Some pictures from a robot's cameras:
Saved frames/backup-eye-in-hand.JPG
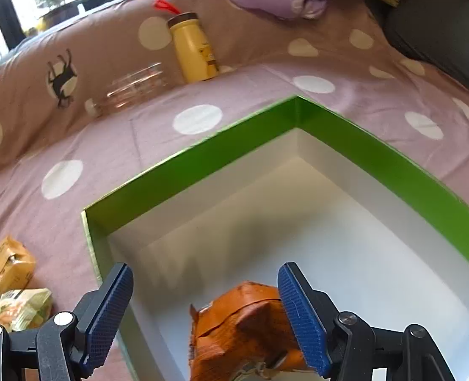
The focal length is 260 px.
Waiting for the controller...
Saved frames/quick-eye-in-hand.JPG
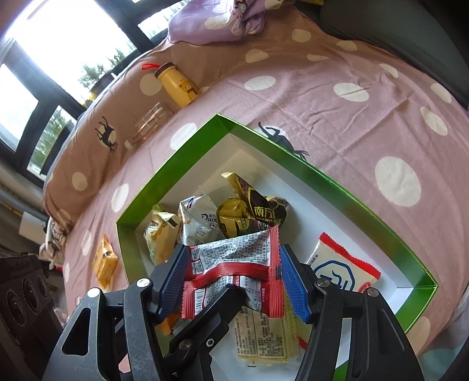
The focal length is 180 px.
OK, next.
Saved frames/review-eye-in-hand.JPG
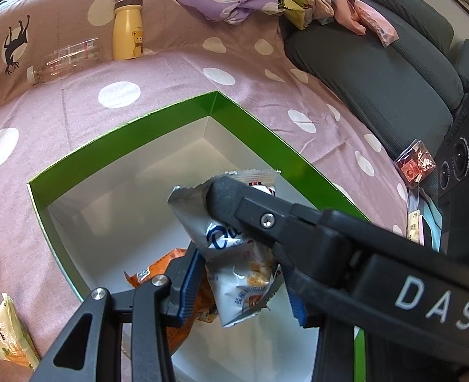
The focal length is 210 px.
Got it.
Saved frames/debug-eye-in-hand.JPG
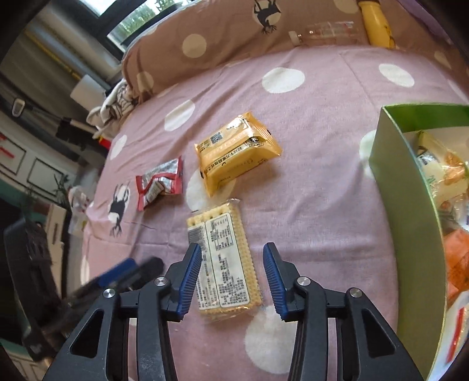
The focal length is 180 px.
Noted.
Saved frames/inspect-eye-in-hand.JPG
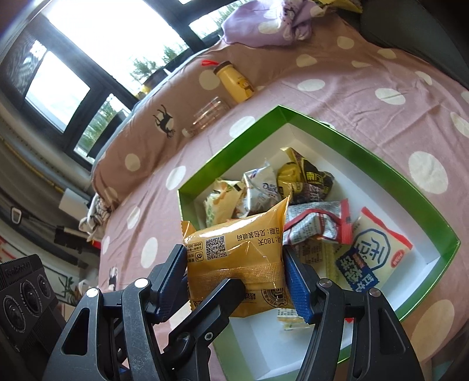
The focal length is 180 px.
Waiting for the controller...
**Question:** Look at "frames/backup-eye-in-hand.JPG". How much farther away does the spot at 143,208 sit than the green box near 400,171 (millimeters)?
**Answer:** Looks like 34 mm.

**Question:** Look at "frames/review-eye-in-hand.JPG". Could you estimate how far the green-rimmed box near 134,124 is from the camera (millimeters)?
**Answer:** Looks like 151 mm.

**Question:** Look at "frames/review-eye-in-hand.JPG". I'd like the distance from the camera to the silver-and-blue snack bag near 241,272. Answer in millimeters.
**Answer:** 94 mm.

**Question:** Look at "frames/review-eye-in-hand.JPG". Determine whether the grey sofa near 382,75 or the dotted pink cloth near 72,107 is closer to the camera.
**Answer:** The closer one is the dotted pink cloth.

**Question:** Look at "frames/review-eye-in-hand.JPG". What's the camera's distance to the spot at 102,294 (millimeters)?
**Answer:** That's 64 mm.

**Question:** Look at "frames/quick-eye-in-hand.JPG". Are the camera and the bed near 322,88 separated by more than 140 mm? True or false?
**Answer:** True

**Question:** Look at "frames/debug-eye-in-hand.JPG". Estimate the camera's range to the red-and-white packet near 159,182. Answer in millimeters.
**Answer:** About 219 mm.

